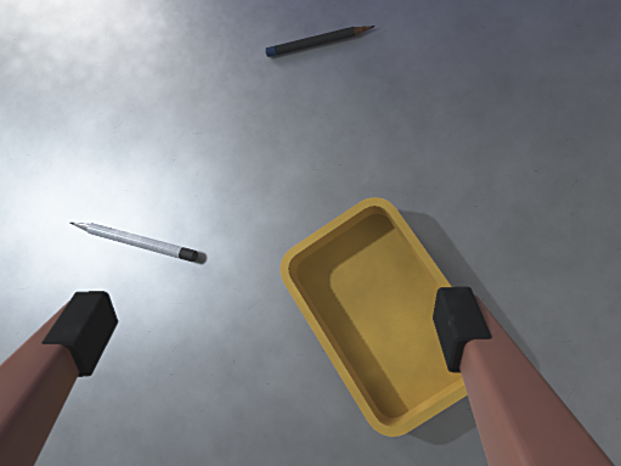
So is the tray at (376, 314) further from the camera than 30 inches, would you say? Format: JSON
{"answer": false}
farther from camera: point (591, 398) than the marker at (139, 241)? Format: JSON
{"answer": false}
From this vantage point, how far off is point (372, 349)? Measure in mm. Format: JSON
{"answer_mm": 401}
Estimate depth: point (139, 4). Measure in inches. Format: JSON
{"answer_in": 20.5}
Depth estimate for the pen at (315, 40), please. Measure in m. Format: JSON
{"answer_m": 0.459}
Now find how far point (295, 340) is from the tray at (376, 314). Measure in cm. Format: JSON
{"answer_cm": 7.8}
